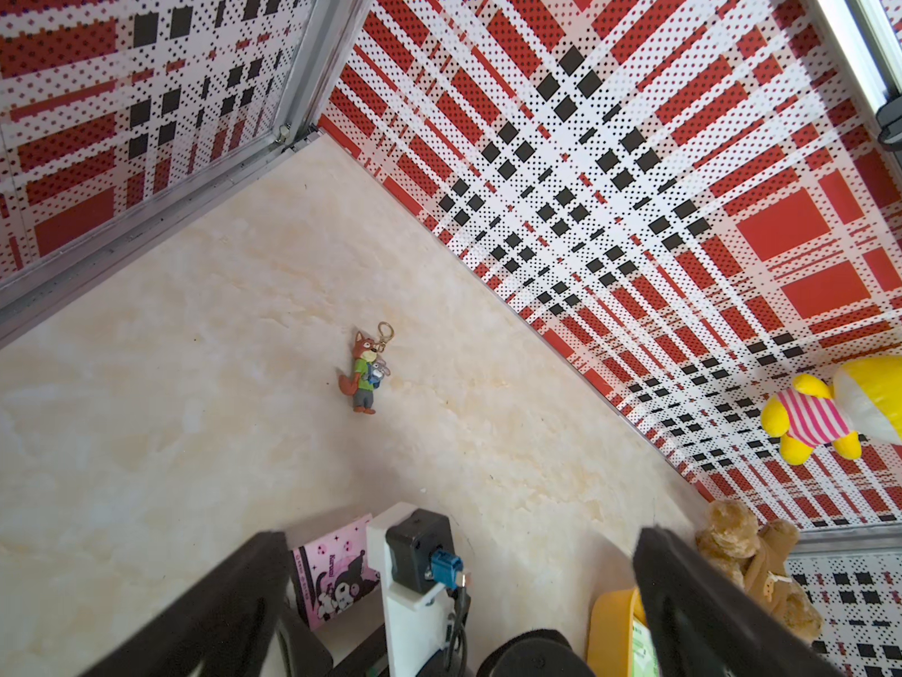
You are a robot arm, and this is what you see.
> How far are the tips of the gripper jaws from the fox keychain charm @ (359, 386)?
30.4 cm away.
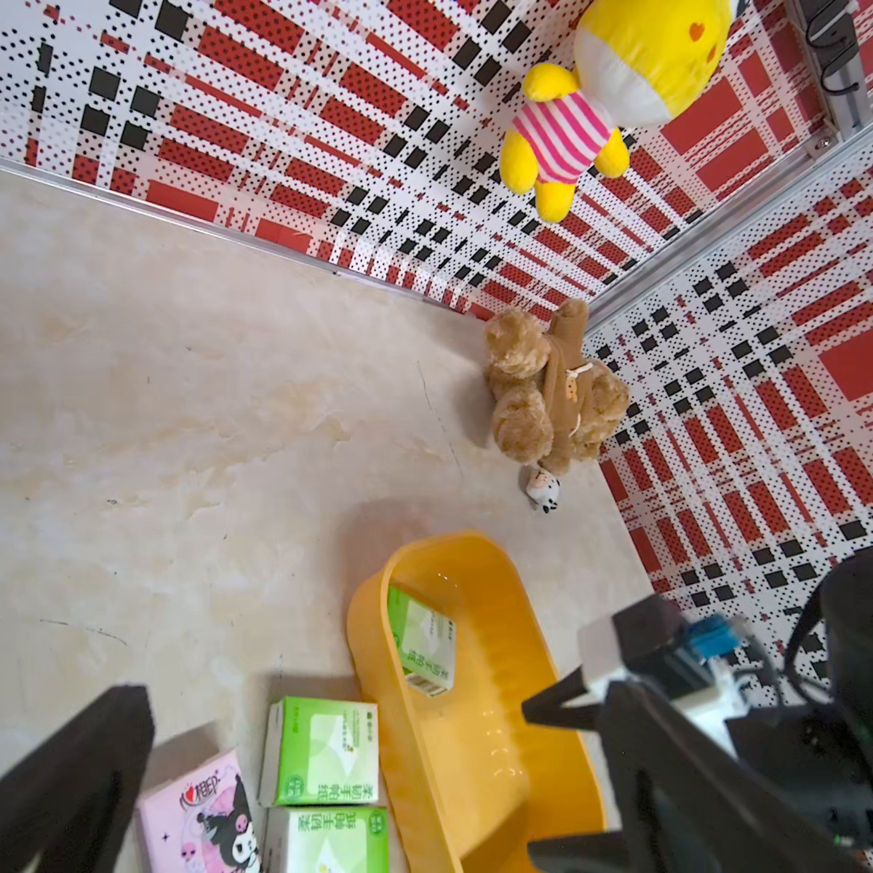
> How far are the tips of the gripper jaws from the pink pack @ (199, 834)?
23.3 cm away.
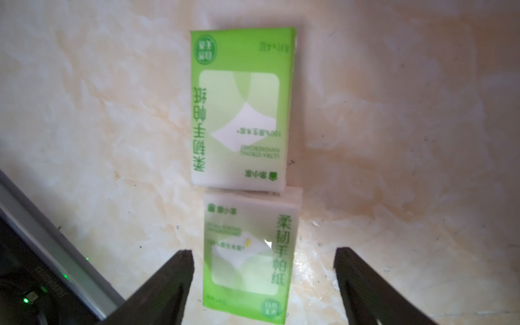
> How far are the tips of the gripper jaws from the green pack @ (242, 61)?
9.4 cm away.
